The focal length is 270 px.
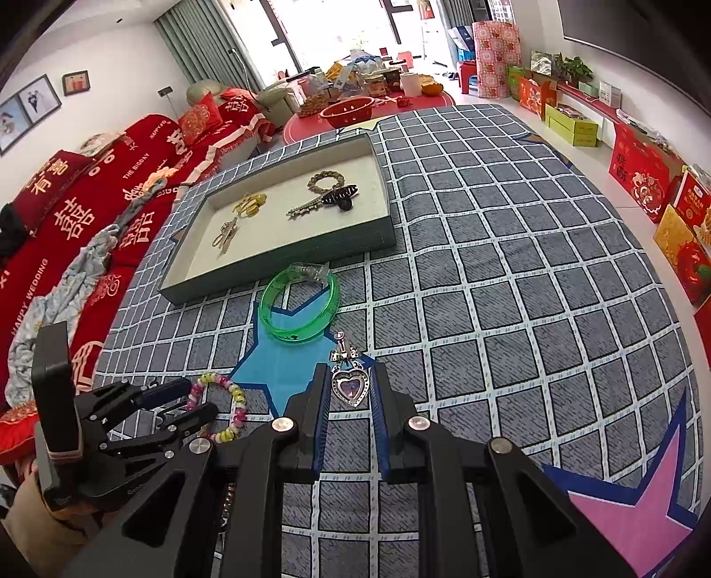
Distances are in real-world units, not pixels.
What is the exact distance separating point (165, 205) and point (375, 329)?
4.158ft

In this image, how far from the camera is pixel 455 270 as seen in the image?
0.210 meters

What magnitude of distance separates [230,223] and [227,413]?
0.822 ft

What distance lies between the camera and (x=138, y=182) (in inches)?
50.42

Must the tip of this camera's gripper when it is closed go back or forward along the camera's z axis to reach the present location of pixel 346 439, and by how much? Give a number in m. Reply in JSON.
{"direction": "forward", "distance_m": 0.037}

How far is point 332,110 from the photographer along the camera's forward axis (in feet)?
2.494

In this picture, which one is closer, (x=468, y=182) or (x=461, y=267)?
(x=461, y=267)

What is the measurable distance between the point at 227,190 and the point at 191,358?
0.290 meters

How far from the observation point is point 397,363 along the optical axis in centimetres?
18.4

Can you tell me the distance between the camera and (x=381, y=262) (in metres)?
0.239

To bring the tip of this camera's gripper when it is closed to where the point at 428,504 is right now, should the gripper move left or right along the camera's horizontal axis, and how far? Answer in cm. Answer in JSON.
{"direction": "right", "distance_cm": 1.7}

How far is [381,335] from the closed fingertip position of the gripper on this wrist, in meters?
0.077

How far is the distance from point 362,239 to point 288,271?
0.243 feet

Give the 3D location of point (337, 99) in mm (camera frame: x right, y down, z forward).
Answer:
(-47, -952, 1018)

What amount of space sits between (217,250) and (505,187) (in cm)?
36.9

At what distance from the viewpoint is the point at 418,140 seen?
0.352m

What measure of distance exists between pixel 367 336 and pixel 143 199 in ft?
4.821

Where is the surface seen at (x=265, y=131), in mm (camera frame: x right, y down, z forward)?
(-723, -1505, 1975)

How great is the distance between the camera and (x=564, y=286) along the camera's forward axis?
0.554 feet

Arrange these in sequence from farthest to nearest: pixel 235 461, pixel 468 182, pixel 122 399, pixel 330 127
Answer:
pixel 330 127 → pixel 468 182 → pixel 122 399 → pixel 235 461

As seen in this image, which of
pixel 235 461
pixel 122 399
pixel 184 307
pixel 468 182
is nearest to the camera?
pixel 235 461

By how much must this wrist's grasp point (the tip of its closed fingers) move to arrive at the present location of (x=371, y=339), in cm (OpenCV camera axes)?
(1.6, -1.0, 7.2)

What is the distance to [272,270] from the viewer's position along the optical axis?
26.4 cm

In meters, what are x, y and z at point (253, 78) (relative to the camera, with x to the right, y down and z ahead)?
(-1.121, -2.665, 2.275)

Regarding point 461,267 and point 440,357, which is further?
point 461,267

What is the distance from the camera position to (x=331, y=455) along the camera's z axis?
0.163 m
